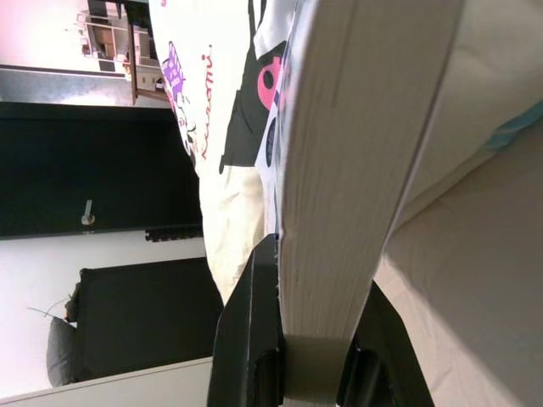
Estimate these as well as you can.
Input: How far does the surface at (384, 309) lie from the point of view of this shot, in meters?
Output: 0.075 m
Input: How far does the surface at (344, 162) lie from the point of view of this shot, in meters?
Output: 0.054 m
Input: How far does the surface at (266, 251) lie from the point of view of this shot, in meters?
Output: 0.088 m
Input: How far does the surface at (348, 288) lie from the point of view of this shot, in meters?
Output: 0.060 m
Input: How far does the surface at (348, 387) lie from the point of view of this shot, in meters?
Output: 0.071 m
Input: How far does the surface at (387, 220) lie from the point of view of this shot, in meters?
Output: 0.057 m
